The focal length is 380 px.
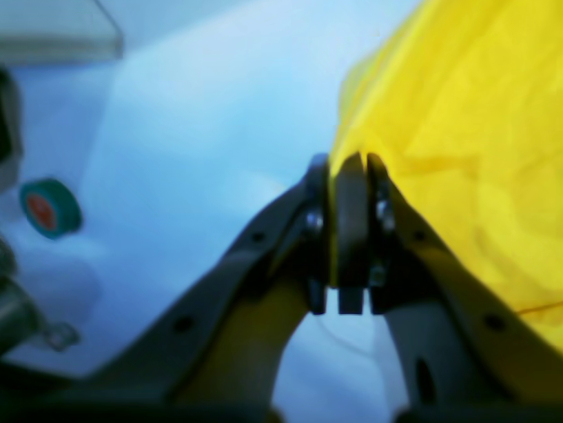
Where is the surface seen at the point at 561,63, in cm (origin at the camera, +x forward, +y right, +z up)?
(12.5, 10.6, 5.6)

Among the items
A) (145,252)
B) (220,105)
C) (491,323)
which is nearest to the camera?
(491,323)

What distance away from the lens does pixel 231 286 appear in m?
0.074

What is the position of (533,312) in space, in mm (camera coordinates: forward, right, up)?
(162, 119, -48)

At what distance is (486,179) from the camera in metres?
0.153

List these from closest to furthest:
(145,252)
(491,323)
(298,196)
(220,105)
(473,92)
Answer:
(491,323) < (298,196) < (473,92) < (220,105) < (145,252)

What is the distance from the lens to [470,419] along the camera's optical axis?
0.037 meters

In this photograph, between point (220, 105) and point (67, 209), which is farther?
point (67, 209)

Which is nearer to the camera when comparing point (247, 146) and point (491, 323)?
point (491, 323)

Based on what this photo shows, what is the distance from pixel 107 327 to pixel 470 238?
16.21 inches

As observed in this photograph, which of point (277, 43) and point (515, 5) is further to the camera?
point (277, 43)

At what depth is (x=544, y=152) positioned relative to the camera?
13.9cm

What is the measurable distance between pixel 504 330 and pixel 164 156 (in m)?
0.261

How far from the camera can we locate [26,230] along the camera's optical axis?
0.463 m

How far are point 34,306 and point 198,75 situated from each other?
44.4 cm

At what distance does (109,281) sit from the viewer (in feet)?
1.334

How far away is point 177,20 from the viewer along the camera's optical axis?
22.6cm

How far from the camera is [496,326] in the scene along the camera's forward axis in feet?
0.195

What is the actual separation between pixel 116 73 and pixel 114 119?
3.7cm

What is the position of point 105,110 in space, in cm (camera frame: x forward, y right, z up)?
(29.9, -12.8, 7.5)

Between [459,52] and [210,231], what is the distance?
8.16 inches

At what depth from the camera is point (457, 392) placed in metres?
0.061
